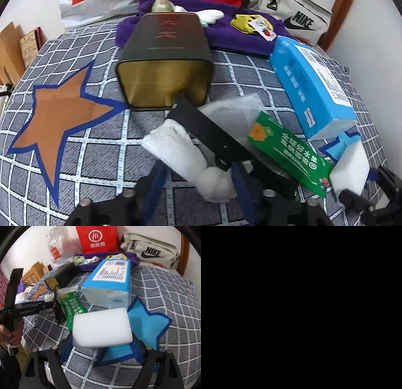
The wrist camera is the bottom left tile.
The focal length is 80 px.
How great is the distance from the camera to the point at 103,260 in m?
0.204

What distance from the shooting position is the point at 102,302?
6.15 inches

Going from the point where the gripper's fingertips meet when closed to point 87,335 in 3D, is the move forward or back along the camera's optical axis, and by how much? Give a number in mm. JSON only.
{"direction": "back", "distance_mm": 34}

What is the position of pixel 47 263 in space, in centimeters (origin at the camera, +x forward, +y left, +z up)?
(62.2, 67.5, 59.3)

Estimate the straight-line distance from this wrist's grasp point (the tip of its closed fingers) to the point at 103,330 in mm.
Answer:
37

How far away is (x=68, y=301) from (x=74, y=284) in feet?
0.323

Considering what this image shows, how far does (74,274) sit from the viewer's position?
28.0cm

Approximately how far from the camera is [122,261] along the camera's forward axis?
7.06 inches

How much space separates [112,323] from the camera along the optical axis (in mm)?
98

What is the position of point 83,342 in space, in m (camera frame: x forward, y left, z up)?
(0.092, 0.025, -0.040)

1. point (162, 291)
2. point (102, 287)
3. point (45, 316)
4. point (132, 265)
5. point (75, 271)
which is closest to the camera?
point (102, 287)

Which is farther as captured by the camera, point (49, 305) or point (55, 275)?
point (55, 275)

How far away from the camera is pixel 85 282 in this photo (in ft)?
0.474

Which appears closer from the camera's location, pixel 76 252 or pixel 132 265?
pixel 132 265

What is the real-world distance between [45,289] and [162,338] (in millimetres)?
455

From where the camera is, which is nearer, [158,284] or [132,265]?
[158,284]

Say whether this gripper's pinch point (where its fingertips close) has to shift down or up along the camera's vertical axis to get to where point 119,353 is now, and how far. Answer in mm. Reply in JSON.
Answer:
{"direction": "down", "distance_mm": 31}

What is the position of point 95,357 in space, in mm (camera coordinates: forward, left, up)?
(113, 10, -77)

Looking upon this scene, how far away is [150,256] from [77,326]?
458 mm

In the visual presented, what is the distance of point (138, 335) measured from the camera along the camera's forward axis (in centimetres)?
12.0

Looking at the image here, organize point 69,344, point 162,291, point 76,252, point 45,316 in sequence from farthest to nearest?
point 76,252 > point 45,316 > point 162,291 > point 69,344

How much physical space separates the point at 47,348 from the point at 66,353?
10.9 centimetres

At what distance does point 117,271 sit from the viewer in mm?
150

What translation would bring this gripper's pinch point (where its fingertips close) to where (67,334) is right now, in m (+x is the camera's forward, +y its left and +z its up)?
(0.016, 0.074, -0.012)

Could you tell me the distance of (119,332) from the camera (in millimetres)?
90

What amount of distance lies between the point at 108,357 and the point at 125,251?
512 mm

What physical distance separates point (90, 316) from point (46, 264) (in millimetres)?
1050
